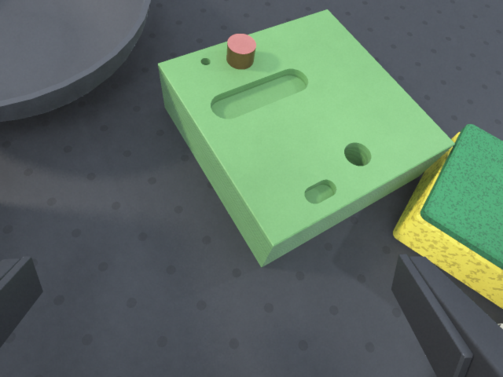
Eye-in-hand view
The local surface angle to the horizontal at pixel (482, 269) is 90°.
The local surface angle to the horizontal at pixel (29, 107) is 68°.
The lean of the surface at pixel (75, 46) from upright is 90°.
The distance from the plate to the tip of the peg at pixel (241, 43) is 0.01m.
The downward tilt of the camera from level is 62°.
